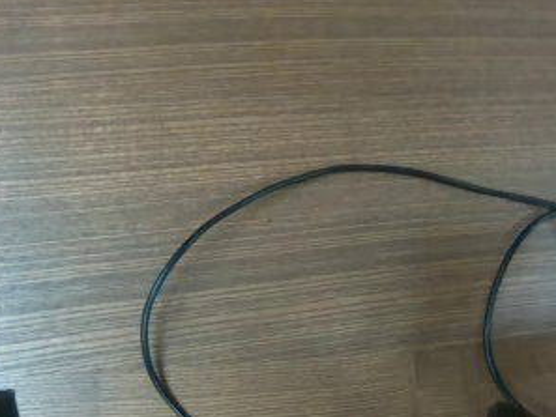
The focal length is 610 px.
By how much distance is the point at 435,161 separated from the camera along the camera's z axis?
0.357 m

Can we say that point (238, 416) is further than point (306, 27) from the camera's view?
No

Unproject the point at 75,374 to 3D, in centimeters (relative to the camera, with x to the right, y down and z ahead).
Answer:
(-10.0, 8.2, 29.6)

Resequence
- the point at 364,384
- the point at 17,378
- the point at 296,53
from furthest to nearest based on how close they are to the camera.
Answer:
the point at 296,53, the point at 364,384, the point at 17,378

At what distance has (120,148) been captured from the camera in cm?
32.6

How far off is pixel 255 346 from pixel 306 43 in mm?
177

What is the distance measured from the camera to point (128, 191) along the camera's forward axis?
322mm

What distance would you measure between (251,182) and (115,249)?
8.2 centimetres

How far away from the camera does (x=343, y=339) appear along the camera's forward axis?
0.323 m

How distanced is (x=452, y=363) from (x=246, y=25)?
0.735 feet

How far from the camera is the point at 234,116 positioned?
342 millimetres

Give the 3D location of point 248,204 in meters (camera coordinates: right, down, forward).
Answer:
(-0.017, -0.002, 0.331)

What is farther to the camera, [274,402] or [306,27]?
[306,27]

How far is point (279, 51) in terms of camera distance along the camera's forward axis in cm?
35.6

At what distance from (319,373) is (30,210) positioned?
0.172 metres

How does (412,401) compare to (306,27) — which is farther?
(306,27)

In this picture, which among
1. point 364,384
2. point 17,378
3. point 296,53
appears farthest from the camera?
point 296,53

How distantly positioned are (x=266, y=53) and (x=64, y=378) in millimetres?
209

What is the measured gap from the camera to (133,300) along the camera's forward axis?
30.9 cm

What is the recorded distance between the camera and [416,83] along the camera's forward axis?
0.367m

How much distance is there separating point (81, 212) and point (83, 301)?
0.047 metres

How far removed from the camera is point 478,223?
1.157 ft

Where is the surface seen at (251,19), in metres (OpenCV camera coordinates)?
(-0.016, -0.111, 0.358)
